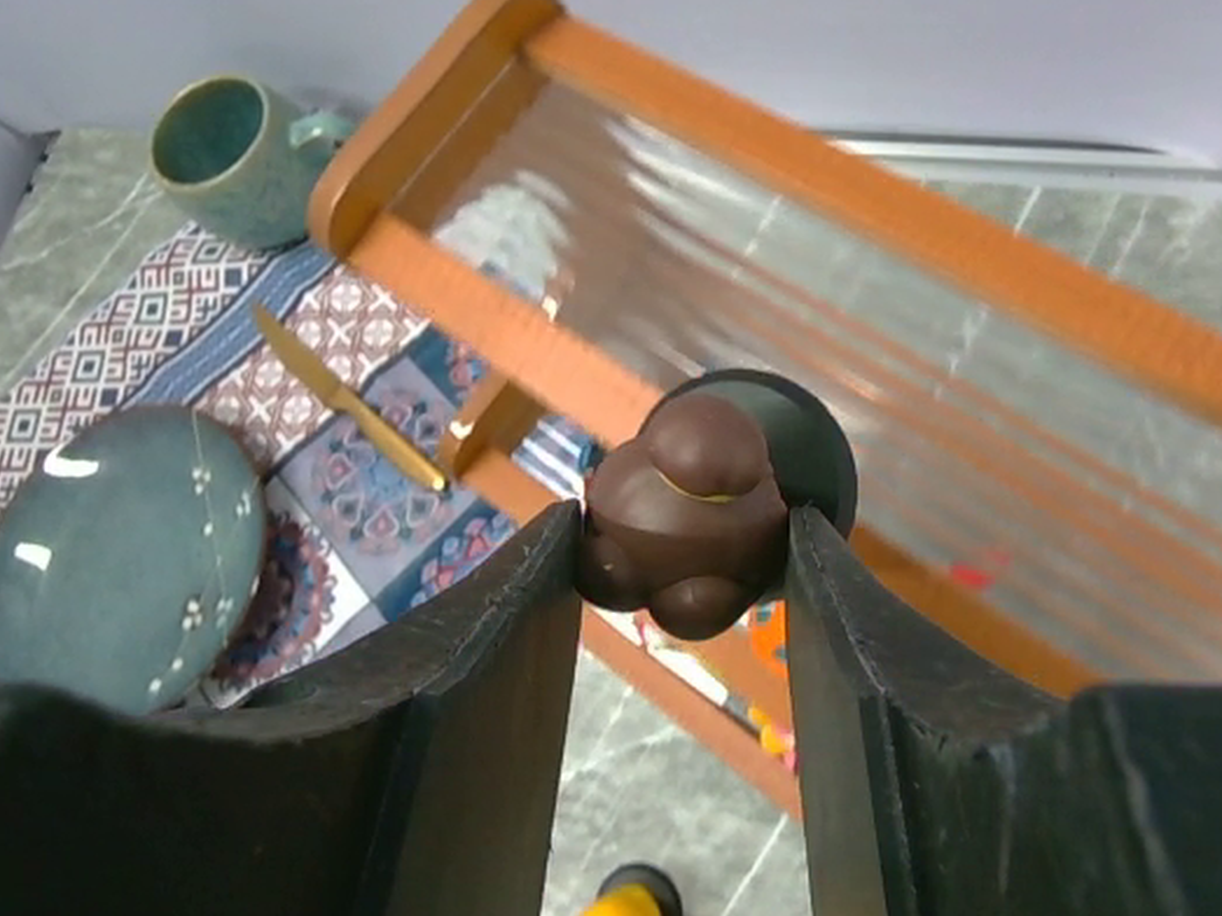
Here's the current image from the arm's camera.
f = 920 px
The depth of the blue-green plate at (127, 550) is 597 mm.
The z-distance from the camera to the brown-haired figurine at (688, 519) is 128 mm.
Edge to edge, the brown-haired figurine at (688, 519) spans 29 mm.
